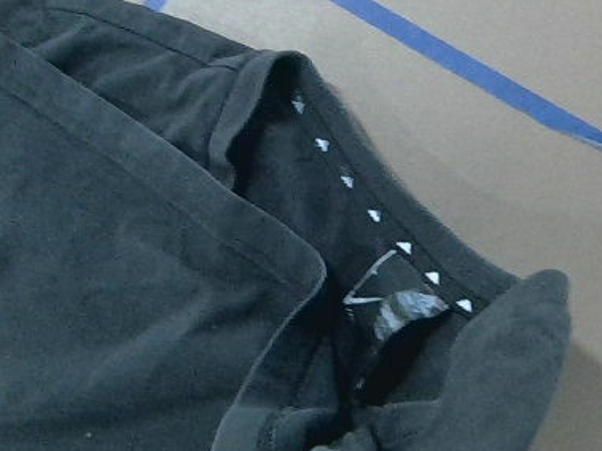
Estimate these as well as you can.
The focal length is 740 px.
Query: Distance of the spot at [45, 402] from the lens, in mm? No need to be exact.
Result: 338 mm
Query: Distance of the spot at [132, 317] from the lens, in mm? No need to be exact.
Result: 332 mm
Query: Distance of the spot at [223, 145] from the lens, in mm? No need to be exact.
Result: 330 mm
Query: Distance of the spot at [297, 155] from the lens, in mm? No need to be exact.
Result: 330 mm
